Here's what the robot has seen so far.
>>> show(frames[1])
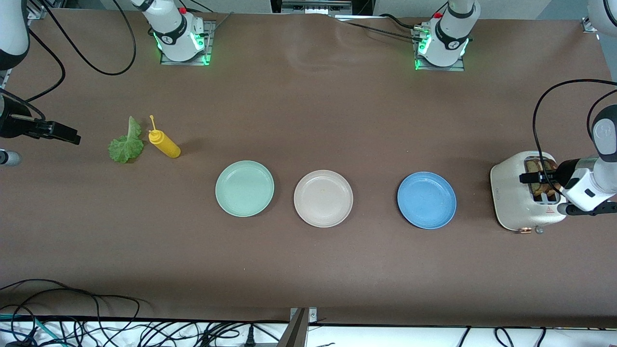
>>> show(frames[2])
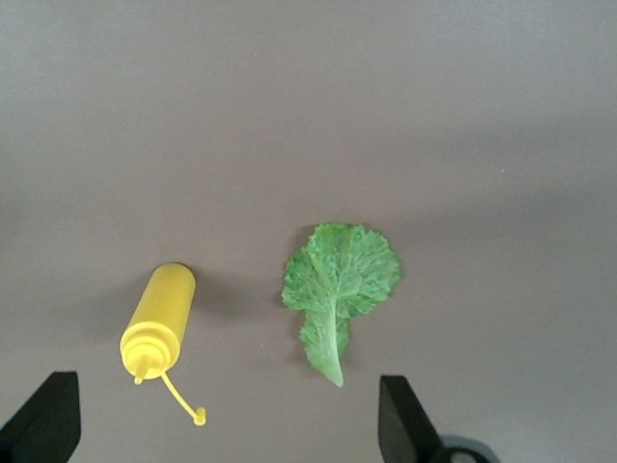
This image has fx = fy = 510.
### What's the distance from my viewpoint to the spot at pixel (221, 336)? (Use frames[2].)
~22.0 inches

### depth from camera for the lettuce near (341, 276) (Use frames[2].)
~20.9 inches

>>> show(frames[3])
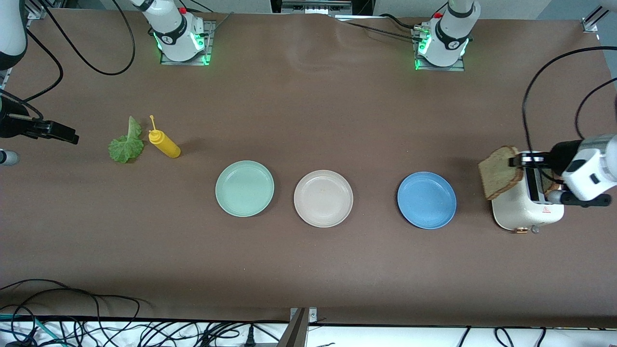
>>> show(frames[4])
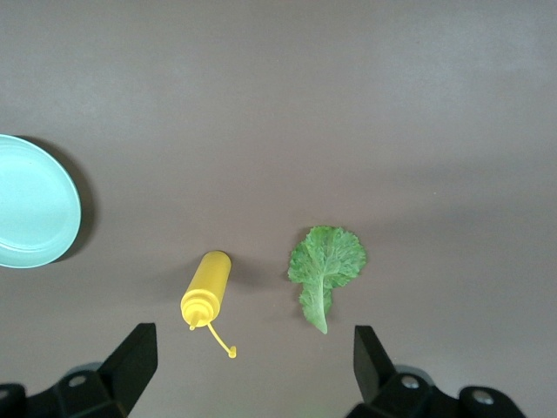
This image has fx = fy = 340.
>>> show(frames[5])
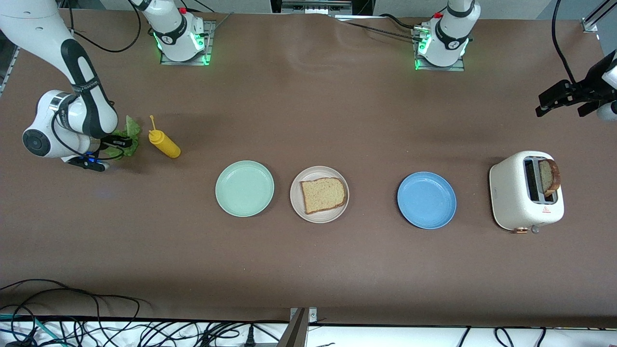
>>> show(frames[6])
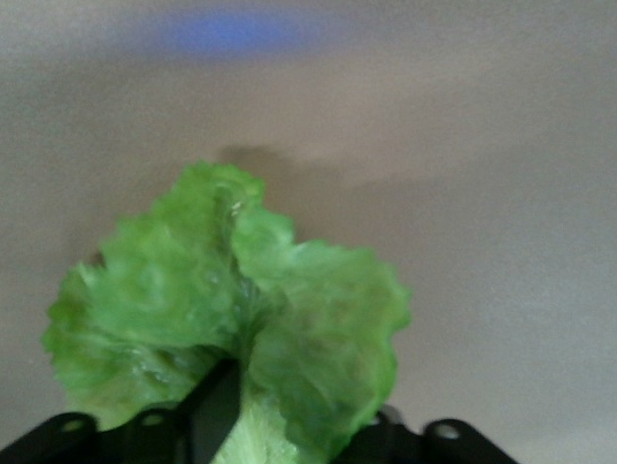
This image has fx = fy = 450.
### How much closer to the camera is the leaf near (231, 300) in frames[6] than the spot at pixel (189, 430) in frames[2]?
18.7 inches

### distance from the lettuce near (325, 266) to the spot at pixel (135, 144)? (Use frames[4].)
~13.2 inches

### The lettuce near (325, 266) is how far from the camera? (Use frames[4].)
~20.6 inches

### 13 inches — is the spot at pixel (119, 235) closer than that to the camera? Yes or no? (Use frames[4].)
no

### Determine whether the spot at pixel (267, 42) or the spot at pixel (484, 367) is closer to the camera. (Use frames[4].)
the spot at pixel (267, 42)

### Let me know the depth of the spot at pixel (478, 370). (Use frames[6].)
~6.8 inches

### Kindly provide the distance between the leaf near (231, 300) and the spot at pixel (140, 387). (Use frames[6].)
~1.5 inches

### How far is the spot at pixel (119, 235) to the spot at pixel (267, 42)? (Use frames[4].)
~14.2 inches

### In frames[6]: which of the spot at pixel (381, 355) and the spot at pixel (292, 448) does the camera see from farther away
the spot at pixel (292, 448)

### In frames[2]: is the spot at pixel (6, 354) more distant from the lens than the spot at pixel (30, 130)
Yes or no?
yes

